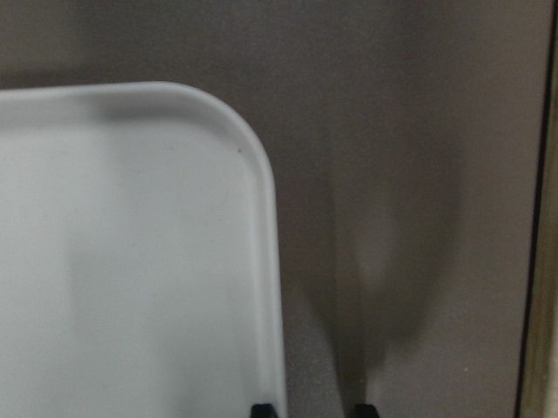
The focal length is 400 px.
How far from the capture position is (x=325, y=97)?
13.6 centimetres

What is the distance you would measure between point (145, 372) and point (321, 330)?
0.066 meters

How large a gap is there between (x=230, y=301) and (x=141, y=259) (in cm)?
3.5

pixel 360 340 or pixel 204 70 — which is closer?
pixel 204 70

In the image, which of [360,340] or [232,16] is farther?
[360,340]

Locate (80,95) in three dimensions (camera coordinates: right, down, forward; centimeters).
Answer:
(-6.2, -3.5, 12.6)

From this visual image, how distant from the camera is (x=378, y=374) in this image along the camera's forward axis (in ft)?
0.511

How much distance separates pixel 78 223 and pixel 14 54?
5.7cm

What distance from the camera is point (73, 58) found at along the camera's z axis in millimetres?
129

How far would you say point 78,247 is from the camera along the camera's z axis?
0.453 ft

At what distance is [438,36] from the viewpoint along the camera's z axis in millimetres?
135

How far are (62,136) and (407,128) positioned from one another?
4.56 inches

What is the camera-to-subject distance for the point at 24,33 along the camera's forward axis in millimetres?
127

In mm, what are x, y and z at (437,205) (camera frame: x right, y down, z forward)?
(56, -1, 145)

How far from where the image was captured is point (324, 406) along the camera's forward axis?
6.17 inches

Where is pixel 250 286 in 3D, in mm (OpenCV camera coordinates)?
(-11, 29, 145)

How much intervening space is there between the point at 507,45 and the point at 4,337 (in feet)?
0.661

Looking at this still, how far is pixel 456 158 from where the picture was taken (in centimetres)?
14.2

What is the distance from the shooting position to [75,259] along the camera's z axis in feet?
0.455

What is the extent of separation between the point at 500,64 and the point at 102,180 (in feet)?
0.462
